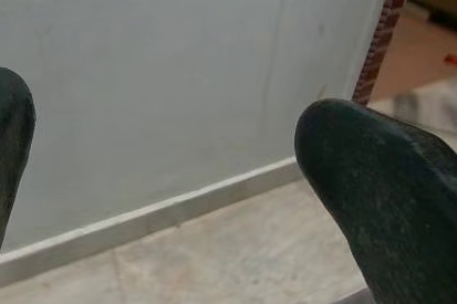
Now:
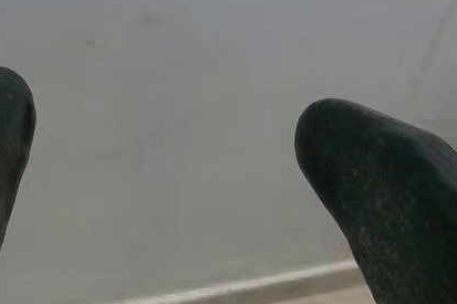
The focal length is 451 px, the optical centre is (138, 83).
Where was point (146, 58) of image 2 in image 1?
out of view
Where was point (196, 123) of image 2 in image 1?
[110, 50]
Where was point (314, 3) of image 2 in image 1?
out of view
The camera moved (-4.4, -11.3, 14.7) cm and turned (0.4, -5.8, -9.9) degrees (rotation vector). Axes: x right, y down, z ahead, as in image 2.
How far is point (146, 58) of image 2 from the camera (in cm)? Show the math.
Match in image 1: out of view, so can't triangulate
Depth by eye ~ 58.1 cm
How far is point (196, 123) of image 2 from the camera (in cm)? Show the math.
Match in image 1: (110, 50)
Lens distortion: small
Corrected for the turn = (110, 50) rotated by (-0.4, 5.8, 9.9) degrees = (161, 53)
Shift in y = 53 - 123 = -70 px
Pixels from centre = 53 - 83 = -30 px
Depth = (focal length * move down - pixels from centre * move ahead) / shift = (451 * (-11.3) - (-30) * 14.7) / (-70) = (-5096.3 - (-441)) / (-70) = -4655.3 / (-70) = 66.5 cm
